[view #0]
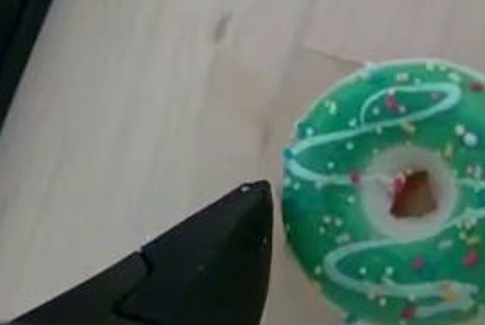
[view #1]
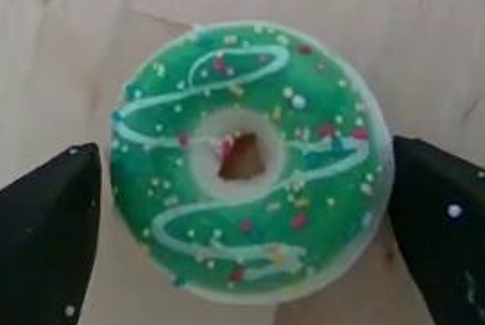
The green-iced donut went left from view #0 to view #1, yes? yes
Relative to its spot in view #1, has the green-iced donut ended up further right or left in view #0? right
